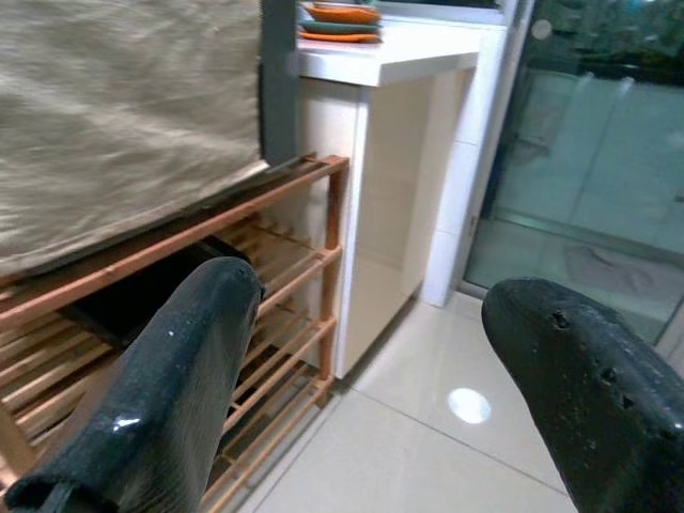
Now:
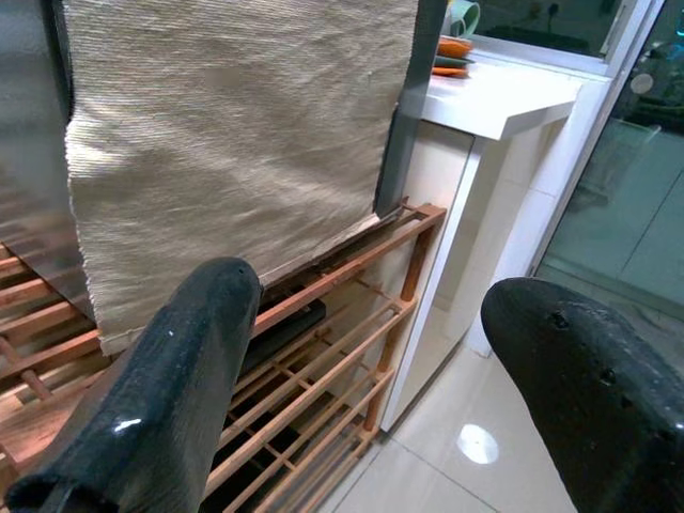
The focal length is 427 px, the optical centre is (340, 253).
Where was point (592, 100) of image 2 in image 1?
[494, 49]
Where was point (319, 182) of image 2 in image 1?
[187, 128]
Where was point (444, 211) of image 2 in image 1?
[345, 159]
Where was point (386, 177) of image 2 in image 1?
[269, 128]
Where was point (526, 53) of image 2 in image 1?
[430, 14]
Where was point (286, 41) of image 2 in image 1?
[113, 2]
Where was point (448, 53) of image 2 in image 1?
[354, 21]
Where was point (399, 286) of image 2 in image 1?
[323, 238]
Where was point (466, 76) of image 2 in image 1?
[379, 40]
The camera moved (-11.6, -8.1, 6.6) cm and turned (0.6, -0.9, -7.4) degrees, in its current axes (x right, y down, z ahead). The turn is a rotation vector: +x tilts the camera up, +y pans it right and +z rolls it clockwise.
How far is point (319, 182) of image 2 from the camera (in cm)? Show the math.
In image 1: (187, 128)
Lens distortion: small
With the camera's turn undone = (187, 128) rotated by (-0.6, 0.9, 7.4) degrees = (212, 115)
Shift in x = 212 - 319 = -107 px
Pixels from centre = 212 - 340 = -128 px
Depth = (focal length * move right - pixels from centre * move ahead) / shift = (427 * (-11.6) - (-128) * 6.6) / (-107) = (-4953.2 - (-844.8)) / (-107) = -4108.4 / (-107) = 38.4 cm
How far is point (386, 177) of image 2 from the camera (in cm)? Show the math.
In image 1: (269, 128)
Lens distortion: small
With the camera's turn undone = (269, 128) rotated by (-0.6, 0.9, 7.4) degrees = (292, 125)
Shift in x = 292 - 386 = -94 px
Pixels from centre = 292 - 340 = -48 px
Depth = (focal length * move right - pixels from centre * move ahead) / shift = (427 * (-11.6) - (-48) * 6.6) / (-94) = (-4953.2 - (-316.8)) / (-94) = -4636.4 / (-94) = 49.3 cm
